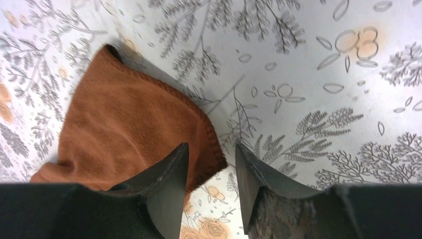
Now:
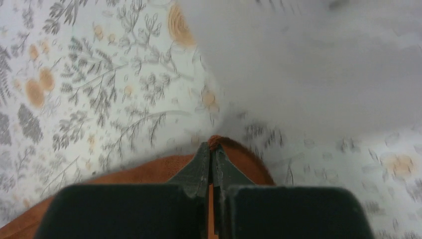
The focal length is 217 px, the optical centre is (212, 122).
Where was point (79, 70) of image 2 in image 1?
[18, 69]
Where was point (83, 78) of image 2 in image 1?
[25, 76]
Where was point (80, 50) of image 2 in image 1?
[8, 46]
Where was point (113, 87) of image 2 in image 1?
[50, 74]
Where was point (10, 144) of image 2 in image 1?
[12, 165]
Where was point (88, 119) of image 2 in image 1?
[49, 117]
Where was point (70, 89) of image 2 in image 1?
[22, 92]
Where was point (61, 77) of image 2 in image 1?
[10, 82]
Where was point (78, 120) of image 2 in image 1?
[42, 122]
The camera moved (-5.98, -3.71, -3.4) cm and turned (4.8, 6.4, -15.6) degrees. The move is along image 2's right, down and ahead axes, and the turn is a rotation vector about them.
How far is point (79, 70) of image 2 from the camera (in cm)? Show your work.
In image 1: (18, 69)
Lens distortion: small
Without the rotation = (18, 69) rotated by (-4.8, -6.4, 15.6) degrees = (-2, 26)
Shift in x = -2 − 79 = -81 px
Pixels from centre = -2 − 212 = -214 px
Depth = (focal length × move right − pixels from centre × move ahead) ÷ shift = (217 × (-5.98) − (-214) × (-3.4)) ÷ (-81) = (-1297.66 − 727.6) ÷ (-81) = -2025.26 ÷ (-81) = 25.0 cm
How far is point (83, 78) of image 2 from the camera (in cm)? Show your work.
In image 1: (25, 76)
Lens distortion: small
Without the rotation = (25, 76) rotated by (-4.8, -6.4, 15.6) degrees = (3, 35)
Shift in x = 3 − 83 = -80 px
Pixels from centre = 3 − 212 = -209 px
Depth = (focal length × move right − pixels from centre × move ahead) ÷ shift = (217 × (-5.98) − (-209) × (-3.4)) ÷ (-80) = (-1297.66 − 710.6) ÷ (-80) = -2008.26 ÷ (-80) = 25.1 cm
